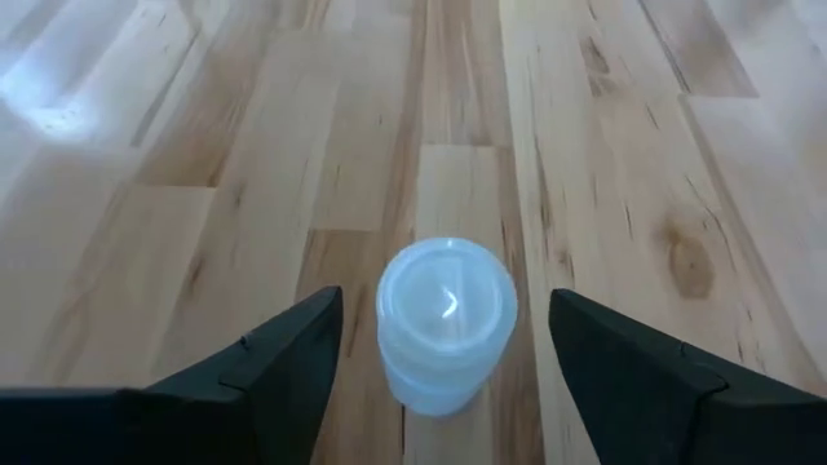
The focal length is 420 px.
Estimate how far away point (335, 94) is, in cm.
21.4
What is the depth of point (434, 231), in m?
0.17
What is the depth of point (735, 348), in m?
0.15
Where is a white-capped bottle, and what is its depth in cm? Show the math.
Position in the image: (446, 320)
Endpoints: (377, 327), (513, 327)
Span in the image = 513 - 377 = 136 px
Actual span ≈ 3.0 cm
Depth = focal length × actual span / span in the image = 420 × 3.0 / 136 = 9.3 cm
